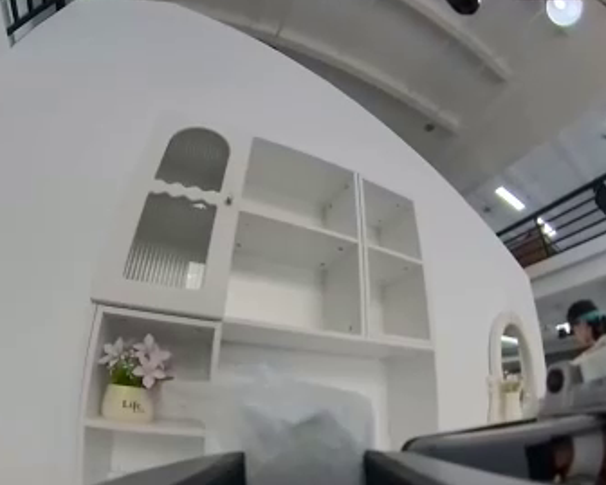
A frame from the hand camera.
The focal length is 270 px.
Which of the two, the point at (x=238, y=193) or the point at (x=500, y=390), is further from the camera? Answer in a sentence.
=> It's the point at (x=500, y=390).
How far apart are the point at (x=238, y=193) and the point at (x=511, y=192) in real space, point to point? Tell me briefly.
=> Somewhere around 6725 millimetres.
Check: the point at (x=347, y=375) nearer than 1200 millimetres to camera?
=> Yes.
